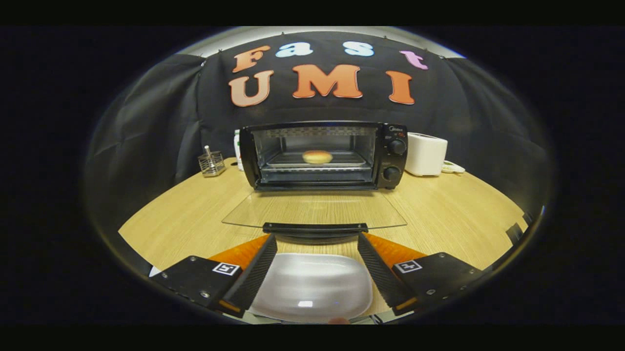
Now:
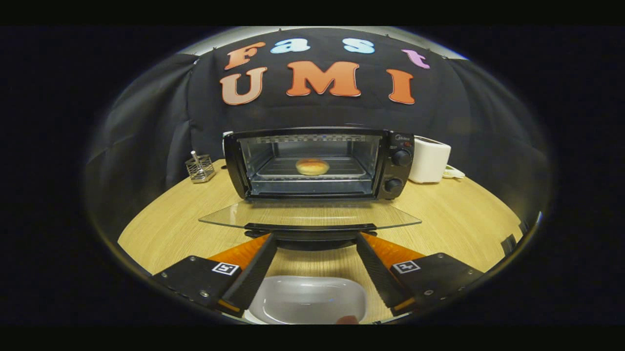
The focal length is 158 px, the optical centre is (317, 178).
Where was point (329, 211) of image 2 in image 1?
[332, 198]
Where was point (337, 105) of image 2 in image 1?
[340, 106]
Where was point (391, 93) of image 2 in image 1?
[391, 94]
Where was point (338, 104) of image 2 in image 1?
[342, 105]
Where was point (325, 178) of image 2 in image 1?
[329, 168]
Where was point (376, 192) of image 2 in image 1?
[376, 180]
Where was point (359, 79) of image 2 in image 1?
[360, 81]
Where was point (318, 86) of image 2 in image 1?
[322, 88]
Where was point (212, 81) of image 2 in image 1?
[220, 83]
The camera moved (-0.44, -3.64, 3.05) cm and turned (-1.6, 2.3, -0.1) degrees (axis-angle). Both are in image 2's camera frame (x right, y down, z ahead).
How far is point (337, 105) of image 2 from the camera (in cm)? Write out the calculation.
In image 1: (340, 106)
Lens distortion: too large to triangulate
Estimated depth: about 75.8 cm
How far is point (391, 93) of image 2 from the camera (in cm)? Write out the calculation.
In image 1: (391, 94)
Lens distortion: too large to triangulate
Estimated depth: about 68.5 cm
